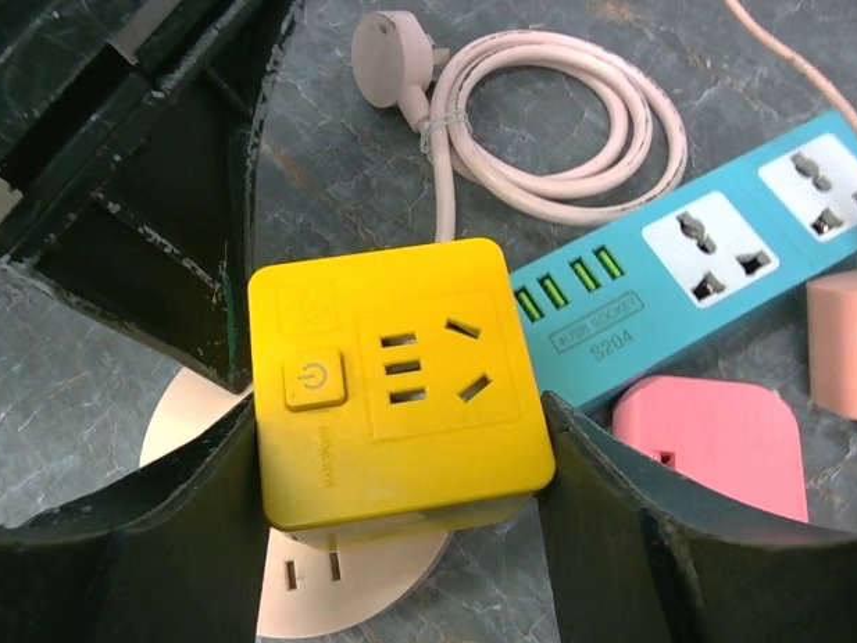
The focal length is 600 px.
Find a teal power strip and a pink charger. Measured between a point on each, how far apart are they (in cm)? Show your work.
Teal power strip: at (624, 297), depth ≈ 19.4 cm
Pink charger: at (714, 427), depth ≈ 19.1 cm
Gap across the image ≈ 5.0 cm
Depth gap = 19.4 - 19.1 = 0.3 cm
Total distance = √(gap across the image² + depth gap²) = √(5.0² + 0.3²) = 5.0 cm
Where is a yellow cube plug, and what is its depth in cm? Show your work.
Pixel: (403, 433)
Opposite edges: (255, 413), (532, 375)
Size in pixels = √((532 - 255)² + (413 - 375)²) = 280 px
True size ≈ 5.8 cm
Depth = focal length × true size / size in pixels = 600 × 5.8 / 280 = 12.4 cm
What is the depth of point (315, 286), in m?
0.132
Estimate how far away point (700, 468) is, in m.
0.187
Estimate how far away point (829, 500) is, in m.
0.197
